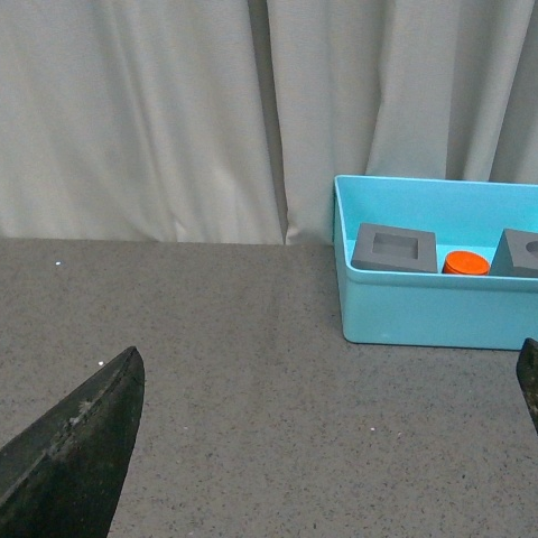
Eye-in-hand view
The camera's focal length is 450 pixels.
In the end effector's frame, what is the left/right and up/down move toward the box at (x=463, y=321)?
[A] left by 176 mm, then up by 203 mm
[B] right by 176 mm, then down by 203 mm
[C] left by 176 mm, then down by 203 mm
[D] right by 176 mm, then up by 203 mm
[B]

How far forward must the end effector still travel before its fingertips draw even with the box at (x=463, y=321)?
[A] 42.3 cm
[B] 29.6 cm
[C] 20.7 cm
[B]

